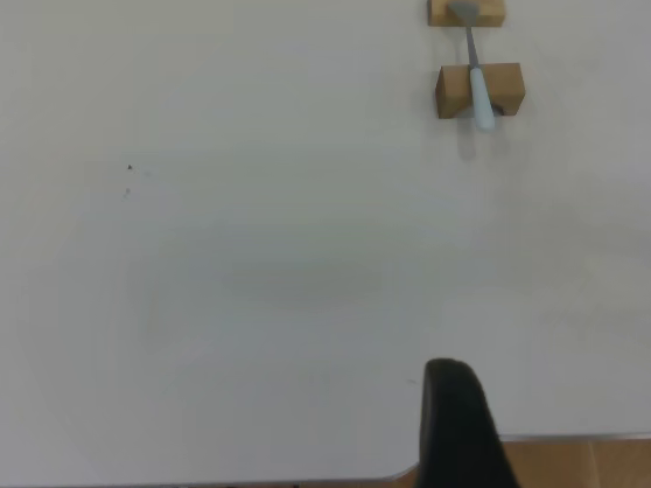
Check whether the distance from the camera to the spoon at (476, 70) exceeds 22 centimeters. Yes.
Distance, the point at (454, 266) to the spoon at (476, 70)? [centimetres] 15.0 centimeters.
At what distance from the camera does the point at (454, 266) appear? [centimetres] 51.0 centimeters.
Calculate the distance from the point at (623, 204) to the point at (173, 481). [centimetres] 37.0 centimeters.
is the point at (623, 204) nearer to camera compared to the point at (173, 481) No.
